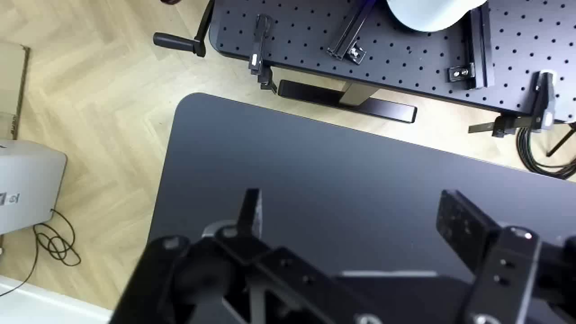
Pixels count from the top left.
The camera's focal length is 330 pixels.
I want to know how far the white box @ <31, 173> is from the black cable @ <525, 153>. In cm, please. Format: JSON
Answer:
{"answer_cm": 205.5}
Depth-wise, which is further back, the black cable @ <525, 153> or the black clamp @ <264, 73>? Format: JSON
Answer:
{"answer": "black cable"}
